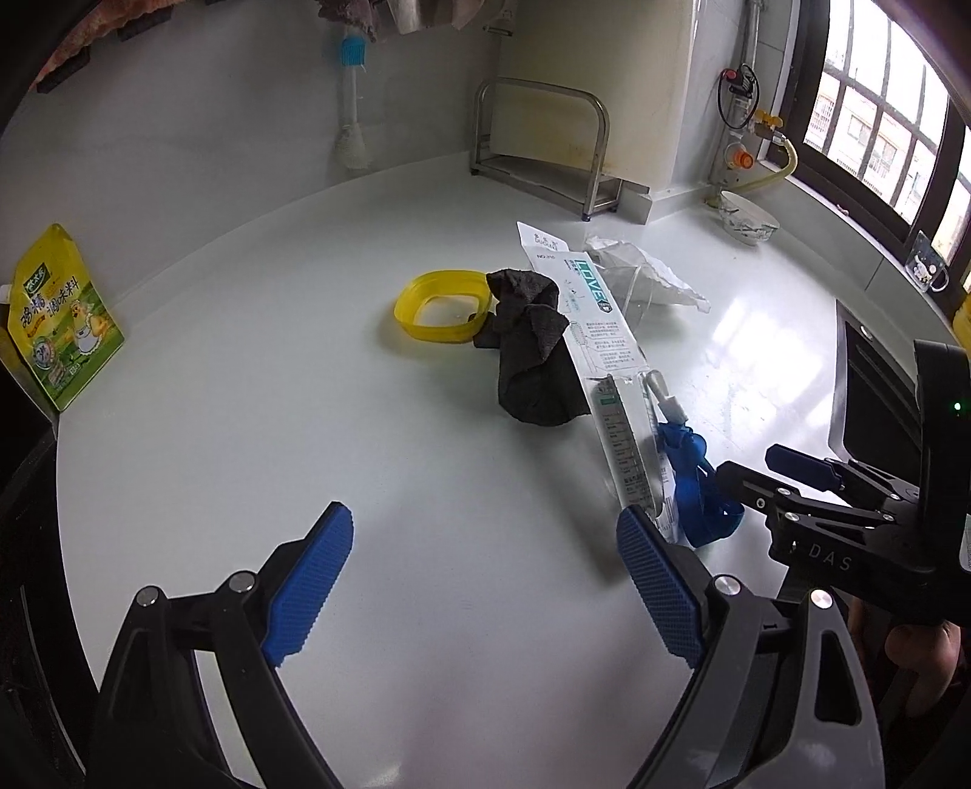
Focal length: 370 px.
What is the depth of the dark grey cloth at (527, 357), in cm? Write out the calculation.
Actual span ≈ 9.8 cm
Edge pixels: (507, 269), (543, 426)
Span in the image = sqrt((543 - 507)^2 + (426 - 269)^2) = 161 px
Depth = focal length * actual span / span in the image = 370 * 9.8 / 161 = 22.5 cm
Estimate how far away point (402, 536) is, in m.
0.187
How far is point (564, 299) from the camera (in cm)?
22.5
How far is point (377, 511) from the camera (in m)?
0.194
